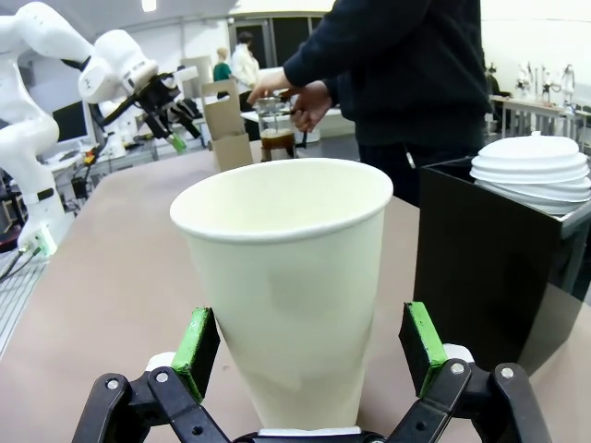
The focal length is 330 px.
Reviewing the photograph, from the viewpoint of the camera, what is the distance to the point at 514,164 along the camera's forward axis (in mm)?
170

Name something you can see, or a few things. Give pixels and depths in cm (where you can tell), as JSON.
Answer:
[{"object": "clear glass pitcher", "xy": [275, 121]}, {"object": "carrier", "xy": [223, 125], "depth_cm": 81.3}]

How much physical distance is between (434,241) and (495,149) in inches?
3.12

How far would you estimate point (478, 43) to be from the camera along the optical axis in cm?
53.2

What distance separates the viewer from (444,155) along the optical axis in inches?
22.26

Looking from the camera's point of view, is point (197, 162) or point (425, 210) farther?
point (197, 162)

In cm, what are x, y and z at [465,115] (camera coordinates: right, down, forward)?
(31.0, -20.7, 53.5)

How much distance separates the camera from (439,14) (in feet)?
1.515

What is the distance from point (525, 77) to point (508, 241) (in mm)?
5366

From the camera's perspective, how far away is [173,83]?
2.157 ft

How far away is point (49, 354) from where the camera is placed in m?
0.264

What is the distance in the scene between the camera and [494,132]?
5.499m

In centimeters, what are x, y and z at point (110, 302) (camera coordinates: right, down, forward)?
(-22.0, 8.7, 35.1)

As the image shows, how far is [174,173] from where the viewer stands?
870 mm

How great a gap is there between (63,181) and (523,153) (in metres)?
2.679

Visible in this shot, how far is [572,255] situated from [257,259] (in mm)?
176

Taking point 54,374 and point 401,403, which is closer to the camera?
point 401,403

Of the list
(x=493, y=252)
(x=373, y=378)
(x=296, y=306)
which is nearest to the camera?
(x=296, y=306)
